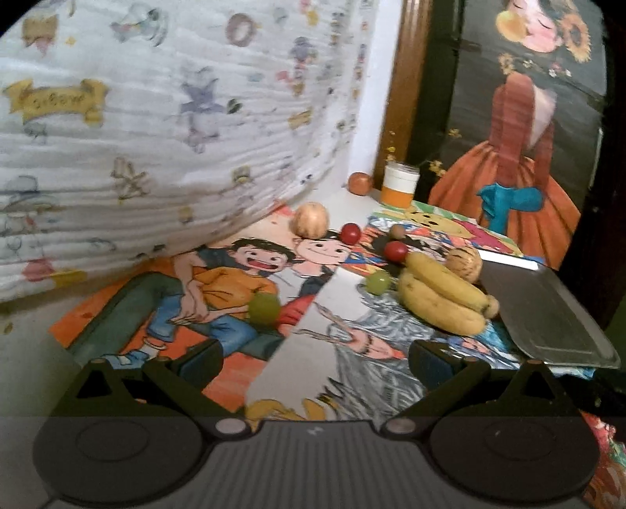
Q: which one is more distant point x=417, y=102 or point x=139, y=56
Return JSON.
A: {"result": "point x=417, y=102"}
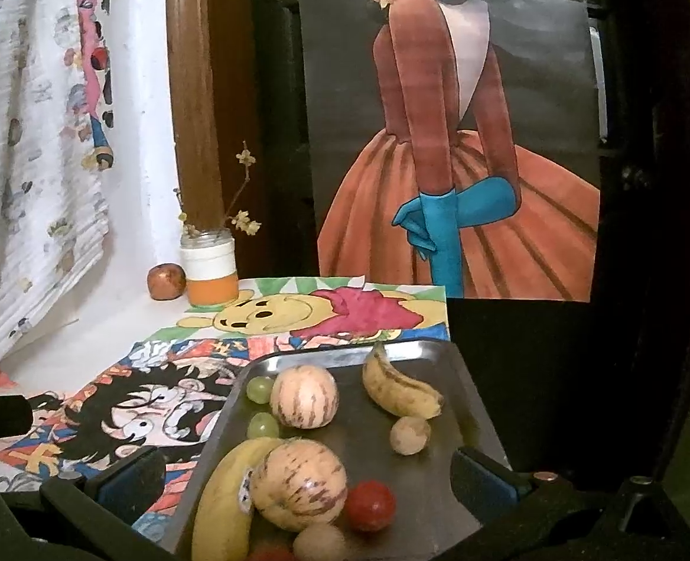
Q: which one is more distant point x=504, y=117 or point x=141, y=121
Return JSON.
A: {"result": "point x=504, y=117"}
